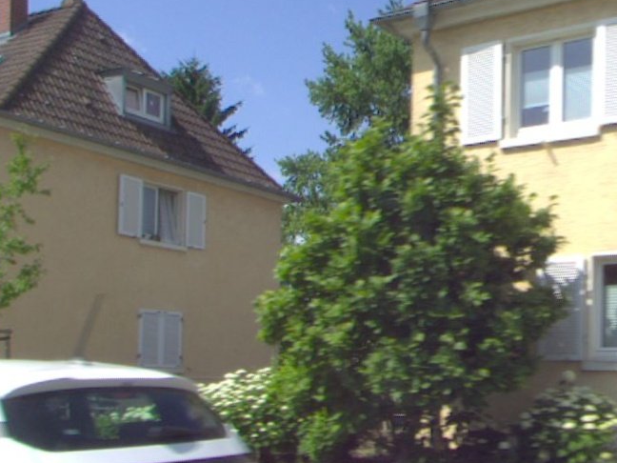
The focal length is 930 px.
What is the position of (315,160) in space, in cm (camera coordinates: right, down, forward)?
(61, -372, 5386)

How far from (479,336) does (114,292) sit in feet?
43.0

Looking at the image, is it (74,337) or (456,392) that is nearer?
(456,392)

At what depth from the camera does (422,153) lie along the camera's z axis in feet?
37.0

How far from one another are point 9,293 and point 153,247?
265 inches

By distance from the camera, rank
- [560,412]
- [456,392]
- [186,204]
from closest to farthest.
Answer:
[456,392] < [560,412] < [186,204]

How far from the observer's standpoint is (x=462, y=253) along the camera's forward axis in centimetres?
1029

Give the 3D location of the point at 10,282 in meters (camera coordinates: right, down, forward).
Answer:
(-5.87, 1.07, 20.32)

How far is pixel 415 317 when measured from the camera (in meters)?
10.2

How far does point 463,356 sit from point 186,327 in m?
13.3

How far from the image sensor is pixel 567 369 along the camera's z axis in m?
11.7

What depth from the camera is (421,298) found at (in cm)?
1007

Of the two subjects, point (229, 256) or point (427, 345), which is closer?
point (427, 345)

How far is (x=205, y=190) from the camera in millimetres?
24931

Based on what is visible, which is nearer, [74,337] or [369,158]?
[369,158]

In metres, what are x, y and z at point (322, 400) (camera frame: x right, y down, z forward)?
(0.17, 1.87, 10.76)

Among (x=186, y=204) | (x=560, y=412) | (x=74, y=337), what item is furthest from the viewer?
(x=186, y=204)

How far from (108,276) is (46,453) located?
1877cm

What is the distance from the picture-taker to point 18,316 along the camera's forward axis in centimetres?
2041

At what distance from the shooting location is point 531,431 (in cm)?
1072

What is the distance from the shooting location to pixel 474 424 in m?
12.6

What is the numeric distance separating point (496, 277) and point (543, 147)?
7.15 ft

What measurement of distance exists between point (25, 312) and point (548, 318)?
13.0 m
